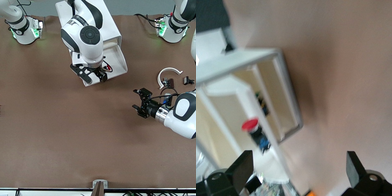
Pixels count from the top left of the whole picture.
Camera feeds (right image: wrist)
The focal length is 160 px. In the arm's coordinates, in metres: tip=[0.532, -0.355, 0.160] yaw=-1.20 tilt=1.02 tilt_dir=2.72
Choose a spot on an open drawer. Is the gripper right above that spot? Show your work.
Open drawer: pixel (284, 98)
Where the gripper would land: (383, 91)
Gap right in the picture: about -0.285 m
Gap up in the picture: about -0.192 m
Picture right, in the arm's axes = (cos(yaw), sin(yaw)) = (cos(-1.20), sin(-1.20)) = (0.362, -0.932)
Picture up, in the arm's axes = (-sin(yaw), cos(yaw)) = (0.932, 0.362)
Move = gap right * picture right + gap up * picture up = -0.285 * (0.362, -0.932) + (-0.192) * (0.932, 0.362) = (-0.282, 0.196) m
New position = tip + move = (0.532, -0.355) + (-0.282, 0.196) = (0.250, -0.159) m
Distance to move = sqrt((-0.282)^2 + 0.196^2) = 0.343 m
Lined up (within 0.02 m)? 0.343 >= 0.02, so no
